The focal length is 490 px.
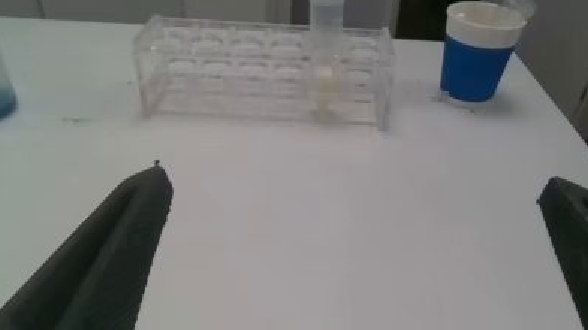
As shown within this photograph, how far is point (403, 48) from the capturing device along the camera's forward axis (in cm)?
65.0

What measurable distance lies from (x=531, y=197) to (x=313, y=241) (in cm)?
19.2

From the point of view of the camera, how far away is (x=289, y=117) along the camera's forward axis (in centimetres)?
48.6

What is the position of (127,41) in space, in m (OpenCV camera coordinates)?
(-0.209, -0.155, 0.639)

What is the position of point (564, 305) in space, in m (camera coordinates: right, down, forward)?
(0.179, 0.092, 0.304)

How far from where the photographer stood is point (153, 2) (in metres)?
1.385

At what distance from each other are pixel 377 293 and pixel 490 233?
0.110 m

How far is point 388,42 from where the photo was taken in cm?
48.0

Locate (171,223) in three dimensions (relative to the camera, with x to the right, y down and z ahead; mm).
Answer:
(-91, 44, 362)

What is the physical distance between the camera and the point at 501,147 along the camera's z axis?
458 mm

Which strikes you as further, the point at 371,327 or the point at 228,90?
the point at 228,90

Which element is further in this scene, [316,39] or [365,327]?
[316,39]

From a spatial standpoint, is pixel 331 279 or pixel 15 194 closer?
pixel 331 279

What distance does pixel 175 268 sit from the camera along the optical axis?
12.87 inches

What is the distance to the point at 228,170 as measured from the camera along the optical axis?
1.366 ft

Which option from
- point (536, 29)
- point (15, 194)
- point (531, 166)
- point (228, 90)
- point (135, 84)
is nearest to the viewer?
point (15, 194)

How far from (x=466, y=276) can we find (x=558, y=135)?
0.783 ft

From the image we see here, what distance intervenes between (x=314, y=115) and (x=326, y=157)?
63 millimetres

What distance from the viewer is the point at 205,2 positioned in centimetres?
131.3

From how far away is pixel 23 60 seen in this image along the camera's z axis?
58.4cm

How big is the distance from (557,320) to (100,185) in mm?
349

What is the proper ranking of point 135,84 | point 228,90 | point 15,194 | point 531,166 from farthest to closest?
1. point 135,84
2. point 228,90
3. point 531,166
4. point 15,194

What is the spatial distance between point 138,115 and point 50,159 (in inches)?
3.74
